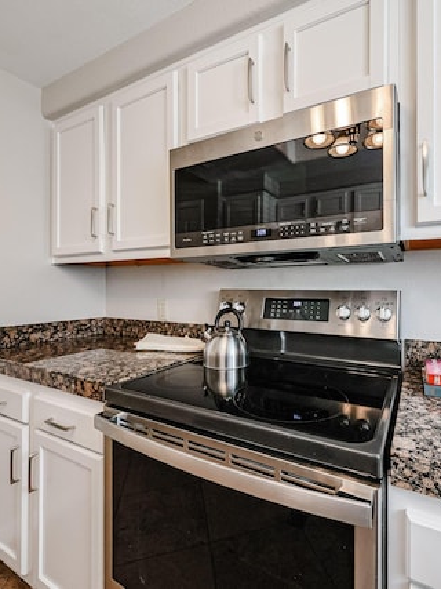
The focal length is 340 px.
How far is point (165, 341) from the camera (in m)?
1.51
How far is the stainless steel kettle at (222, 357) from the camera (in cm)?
121.2
